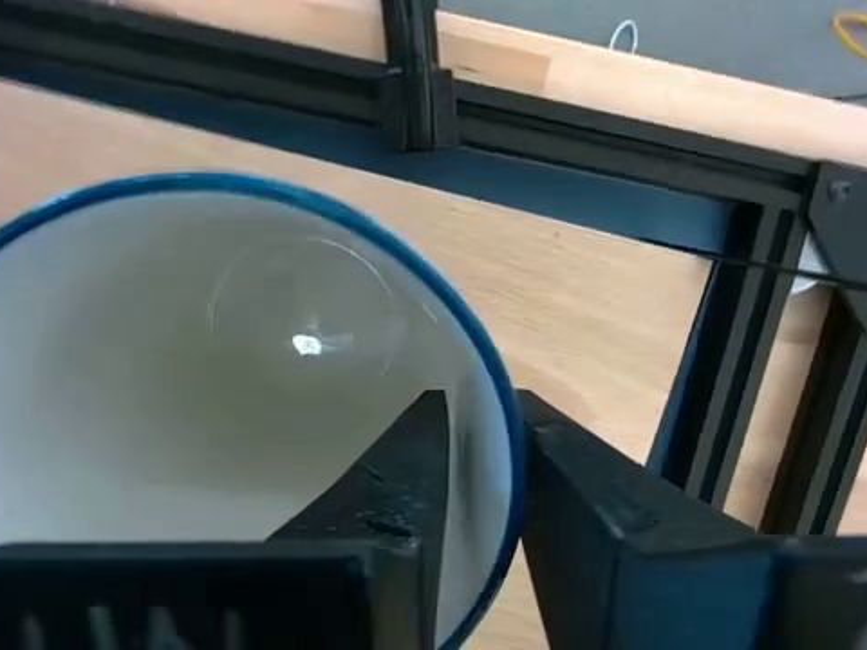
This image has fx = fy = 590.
Prompt: Follow the gripper's pointing line: does it get within 40 millimetres of the mug at (170, 349)? Write 1 for yes and 0 for no.
Response: 0

Prompt: Camera-to-mug at (170, 349) range (millimeters)? Digits only.
Response: 124

